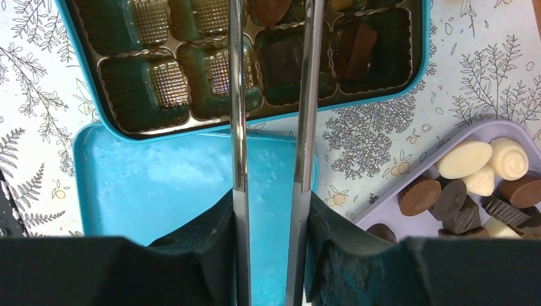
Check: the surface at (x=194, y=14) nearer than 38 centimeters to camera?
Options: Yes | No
Yes
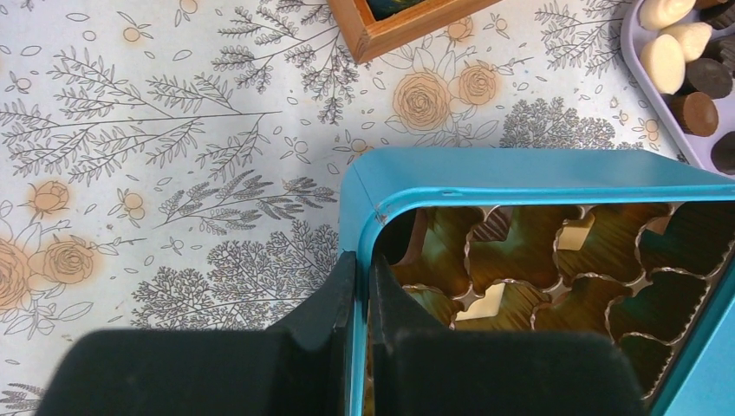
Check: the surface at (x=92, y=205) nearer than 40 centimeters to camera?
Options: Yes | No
Yes
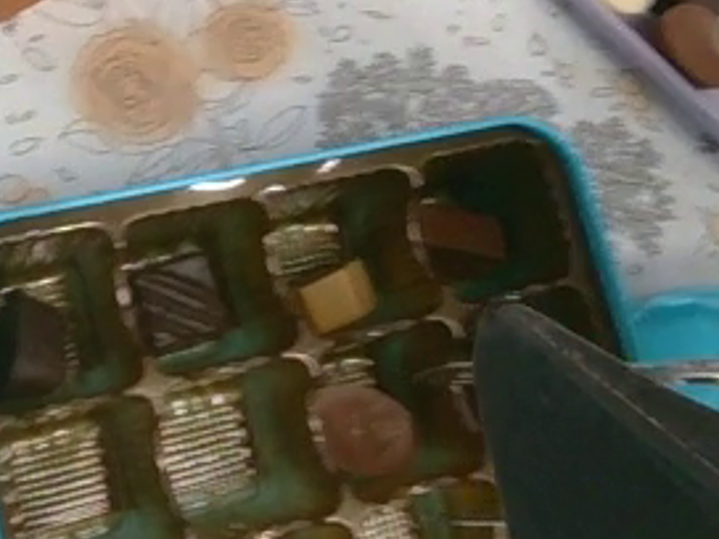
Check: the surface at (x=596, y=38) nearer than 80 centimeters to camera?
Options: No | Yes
Yes
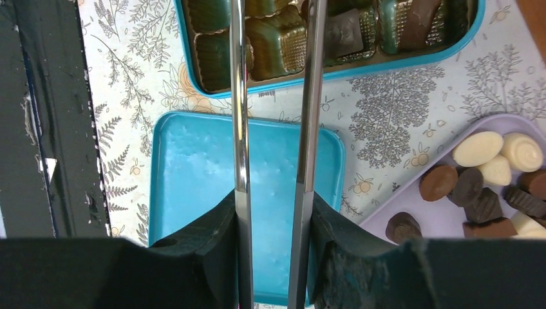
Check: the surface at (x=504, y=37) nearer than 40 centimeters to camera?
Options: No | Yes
Yes
